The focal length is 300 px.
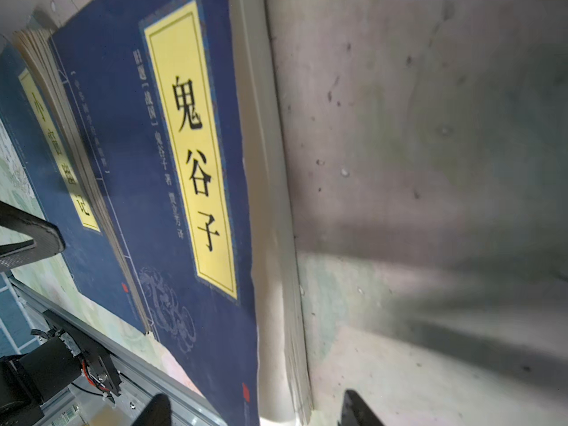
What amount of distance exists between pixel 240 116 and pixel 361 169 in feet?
0.13

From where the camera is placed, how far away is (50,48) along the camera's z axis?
14.3 centimetres

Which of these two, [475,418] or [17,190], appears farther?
[17,190]

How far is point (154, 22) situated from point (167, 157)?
4.1 centimetres

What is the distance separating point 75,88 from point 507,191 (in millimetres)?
174

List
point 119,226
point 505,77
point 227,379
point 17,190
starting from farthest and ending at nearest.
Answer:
1. point 17,190
2. point 119,226
3. point 227,379
4. point 505,77

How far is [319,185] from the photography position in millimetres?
104

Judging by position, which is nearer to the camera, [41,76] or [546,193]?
[546,193]

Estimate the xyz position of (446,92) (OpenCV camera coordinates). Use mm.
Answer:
(38, -26, 78)

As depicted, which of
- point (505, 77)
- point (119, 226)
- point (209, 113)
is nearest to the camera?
point (505, 77)

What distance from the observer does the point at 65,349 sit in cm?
34.3

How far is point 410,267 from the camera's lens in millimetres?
97

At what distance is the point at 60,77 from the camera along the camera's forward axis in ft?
0.47

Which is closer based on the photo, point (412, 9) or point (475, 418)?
point (412, 9)

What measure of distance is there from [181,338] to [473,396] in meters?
0.13

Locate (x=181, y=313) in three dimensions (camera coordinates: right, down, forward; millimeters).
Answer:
(-55, 50, 151)

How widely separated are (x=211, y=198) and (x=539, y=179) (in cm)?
8.8

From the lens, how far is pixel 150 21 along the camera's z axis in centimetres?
9.9

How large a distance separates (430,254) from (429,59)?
0.05 metres

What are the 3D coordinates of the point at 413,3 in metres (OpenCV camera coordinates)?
(0.028, -0.044, 0.076)

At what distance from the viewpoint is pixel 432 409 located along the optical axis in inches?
4.36

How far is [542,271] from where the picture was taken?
8.0 cm

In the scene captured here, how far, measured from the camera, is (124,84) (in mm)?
117
